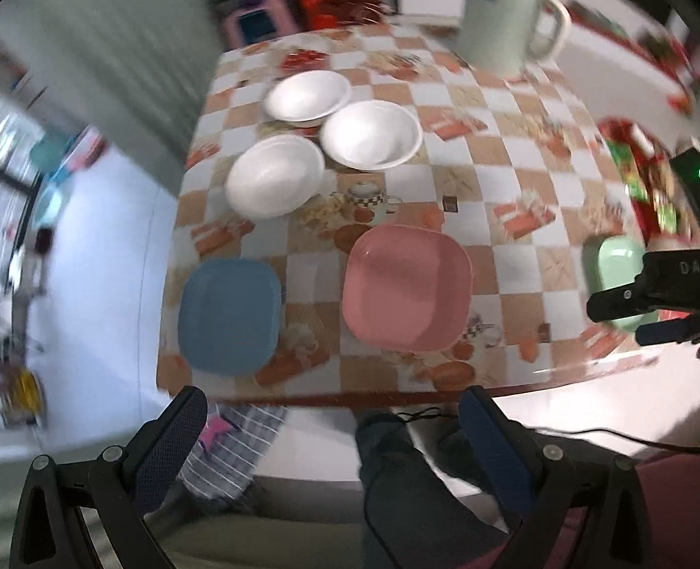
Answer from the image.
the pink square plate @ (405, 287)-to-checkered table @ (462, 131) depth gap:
0.065 metres.
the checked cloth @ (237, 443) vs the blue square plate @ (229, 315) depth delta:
0.428 metres.
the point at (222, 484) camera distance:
0.737 metres.
